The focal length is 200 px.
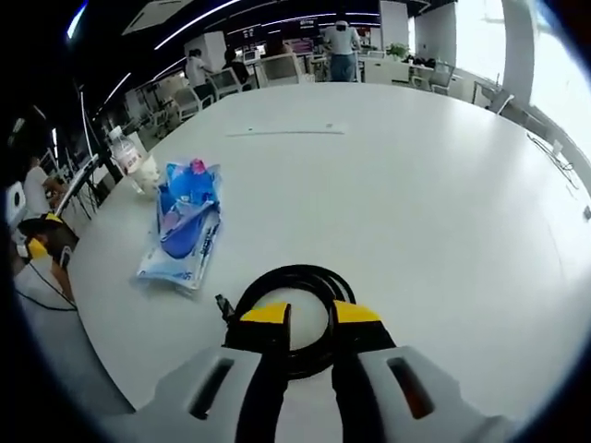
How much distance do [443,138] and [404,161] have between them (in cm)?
17.2

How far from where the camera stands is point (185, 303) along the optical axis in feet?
0.559

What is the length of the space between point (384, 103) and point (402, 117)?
0.397 feet

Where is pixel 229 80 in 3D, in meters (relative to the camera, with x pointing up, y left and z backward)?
(2.011, 1.107, -2.236)

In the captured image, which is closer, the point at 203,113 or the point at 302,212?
the point at 302,212

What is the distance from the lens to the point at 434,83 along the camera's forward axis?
1712 mm

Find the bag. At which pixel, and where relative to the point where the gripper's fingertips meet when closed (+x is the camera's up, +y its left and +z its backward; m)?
[185,227], offset (0.040, 0.170, -0.099)

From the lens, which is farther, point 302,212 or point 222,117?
point 222,117

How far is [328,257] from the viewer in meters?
0.191

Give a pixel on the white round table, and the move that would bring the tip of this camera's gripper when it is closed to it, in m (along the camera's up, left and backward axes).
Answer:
(416, 185), offset (0.099, -0.146, -0.114)

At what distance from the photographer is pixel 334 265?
0.184 metres

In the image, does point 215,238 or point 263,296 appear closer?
point 263,296

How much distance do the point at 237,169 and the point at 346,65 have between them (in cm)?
258.7

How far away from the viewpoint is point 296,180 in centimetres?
27.8

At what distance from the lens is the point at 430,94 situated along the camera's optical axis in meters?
0.607

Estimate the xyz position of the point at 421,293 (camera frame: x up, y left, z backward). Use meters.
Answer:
(-0.072, -0.109, -0.148)

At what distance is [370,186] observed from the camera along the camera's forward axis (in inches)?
9.86

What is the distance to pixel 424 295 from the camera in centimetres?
14.6

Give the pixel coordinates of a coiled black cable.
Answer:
(288, 275)

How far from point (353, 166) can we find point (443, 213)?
0.490 ft
